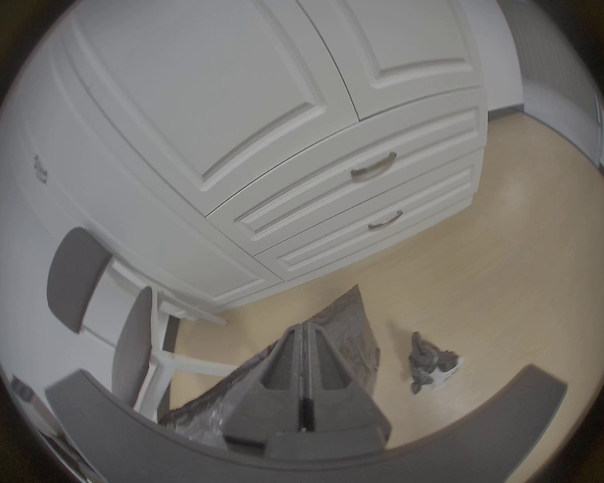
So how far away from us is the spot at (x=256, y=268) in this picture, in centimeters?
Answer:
53.0 centimeters
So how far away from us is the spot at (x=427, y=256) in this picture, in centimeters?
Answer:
46.5 centimeters
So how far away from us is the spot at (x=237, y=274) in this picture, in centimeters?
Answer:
54.3 centimeters
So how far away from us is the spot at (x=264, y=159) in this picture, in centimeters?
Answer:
29.1 centimeters
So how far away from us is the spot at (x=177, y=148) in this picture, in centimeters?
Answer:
24.0 centimeters
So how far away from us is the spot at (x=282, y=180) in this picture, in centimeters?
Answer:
32.8 centimeters
